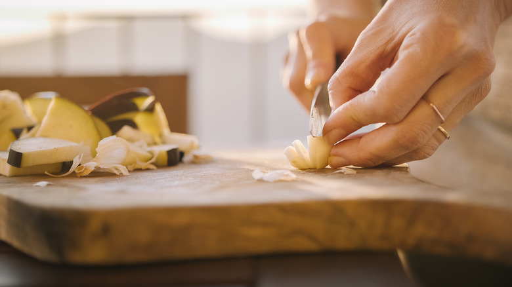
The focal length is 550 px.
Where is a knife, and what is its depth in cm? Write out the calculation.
Location: (320, 107)
Edges: (313, 136), (336, 57)
Apparent span = √((336 - 313)² + (136 - 57)²) = 82 px
Real span ≈ 5.0 cm
Depth = focal length × real span / apparent span = 550 × 5.0 / 82 = 33.5 cm
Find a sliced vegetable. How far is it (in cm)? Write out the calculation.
Location: (43, 151)
Edges: (8, 154), (89, 148)
Apparent span = √((89 - 8)² + (154 - 148)²) = 81 px
Real span ≈ 4.3 cm
Depth = focal length × real span / apparent span = 550 × 4.3 / 81 = 29.2 cm
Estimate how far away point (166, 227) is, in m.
0.209
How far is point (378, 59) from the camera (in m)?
0.275
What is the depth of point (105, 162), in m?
0.302
